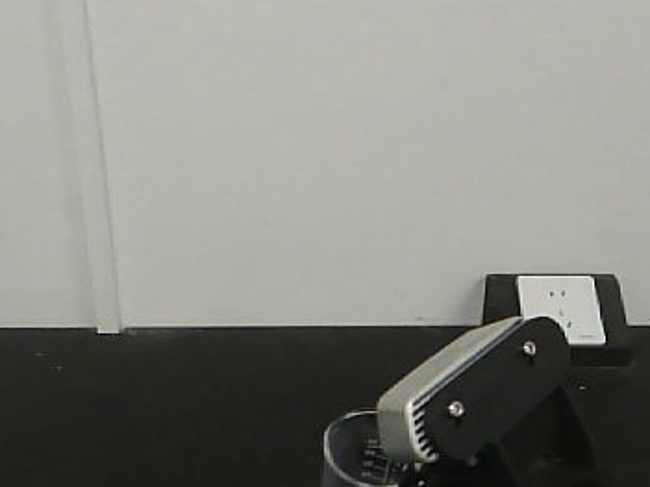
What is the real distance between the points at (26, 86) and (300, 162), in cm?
29.7
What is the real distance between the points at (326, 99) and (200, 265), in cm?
23.9
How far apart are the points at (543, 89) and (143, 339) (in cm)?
52.3
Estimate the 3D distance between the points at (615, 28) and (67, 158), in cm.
59.1
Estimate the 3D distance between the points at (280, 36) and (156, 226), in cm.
25.2
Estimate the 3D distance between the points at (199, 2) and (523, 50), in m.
0.334
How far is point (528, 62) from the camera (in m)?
0.941
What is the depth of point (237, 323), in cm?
106.3
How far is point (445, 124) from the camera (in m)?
0.967
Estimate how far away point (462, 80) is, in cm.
94.7
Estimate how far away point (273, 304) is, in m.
1.058
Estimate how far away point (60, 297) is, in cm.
105.1
